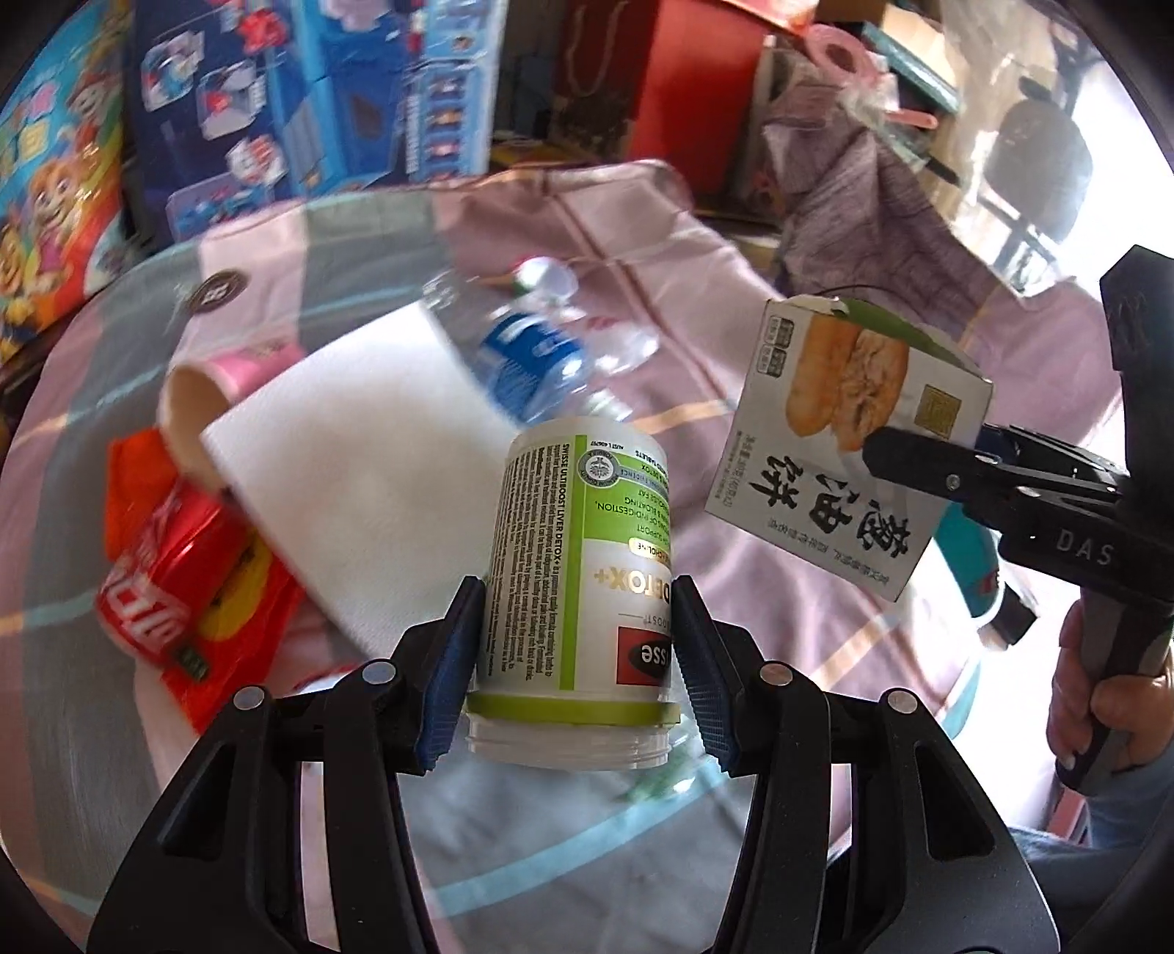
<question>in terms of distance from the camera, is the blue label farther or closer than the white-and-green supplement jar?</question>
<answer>Farther</answer>
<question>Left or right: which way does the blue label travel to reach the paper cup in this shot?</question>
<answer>Left</answer>
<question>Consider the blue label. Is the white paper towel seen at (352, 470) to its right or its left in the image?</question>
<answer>Left</answer>
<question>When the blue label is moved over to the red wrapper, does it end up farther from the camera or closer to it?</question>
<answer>Closer</answer>
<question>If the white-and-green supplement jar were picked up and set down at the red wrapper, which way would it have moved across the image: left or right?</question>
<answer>Left</answer>
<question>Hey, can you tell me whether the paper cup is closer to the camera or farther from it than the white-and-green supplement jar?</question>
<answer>Farther</answer>
